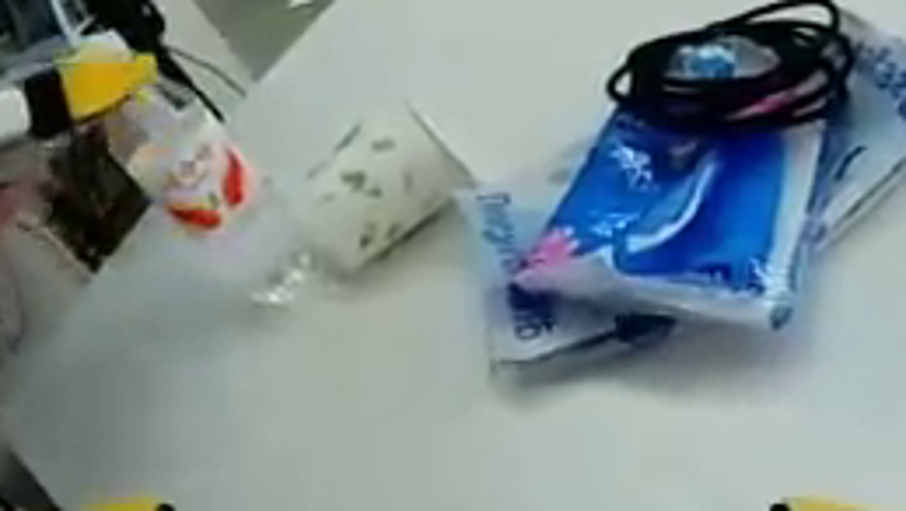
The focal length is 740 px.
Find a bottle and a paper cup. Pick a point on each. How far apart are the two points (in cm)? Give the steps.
Bottle: at (187, 166), depth ≈ 36.7 cm
Paper cup: at (390, 176), depth ≈ 35.5 cm
Gap across the image ≈ 10.8 cm
Depth gap = 36.7 - 35.5 = 1.2 cm
Total distance = √(gap across the image² + depth gap²) = √(10.8² + 1.2²) = 10.9 cm
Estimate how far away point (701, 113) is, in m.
0.28
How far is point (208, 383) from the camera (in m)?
0.39
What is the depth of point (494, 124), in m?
0.43
